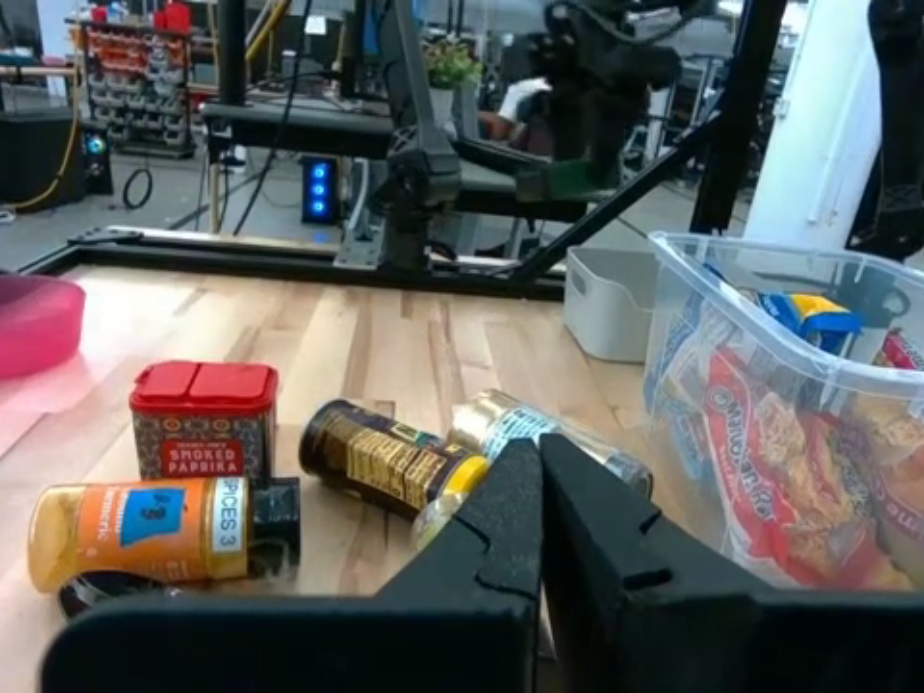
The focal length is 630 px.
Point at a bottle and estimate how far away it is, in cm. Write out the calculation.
Position in the image: (176, 530)
Opposite edges: (160, 482), (165, 582)
Size in the image = √((165 - 160)² + (582 - 482)²) = 100 px
Actual size ≈ 4.4 cm
Distance = focal length · actual size / size in the image = 630 · 4.4 / 100 = 27.7 cm
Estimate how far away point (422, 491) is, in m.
0.321
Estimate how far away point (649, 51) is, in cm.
51.1
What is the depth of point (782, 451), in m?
0.292
